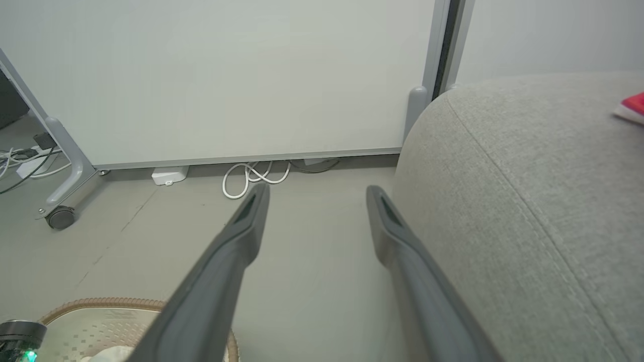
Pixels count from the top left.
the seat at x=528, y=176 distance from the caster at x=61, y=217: 0.962 m
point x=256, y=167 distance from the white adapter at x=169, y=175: 0.263 m
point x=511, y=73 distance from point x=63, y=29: 0.984 m
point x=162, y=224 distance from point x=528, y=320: 0.721 m
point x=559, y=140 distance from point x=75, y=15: 0.806 m
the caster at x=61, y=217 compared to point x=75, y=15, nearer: point x=75, y=15
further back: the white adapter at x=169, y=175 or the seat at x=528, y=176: the white adapter
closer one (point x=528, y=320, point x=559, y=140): point x=528, y=320
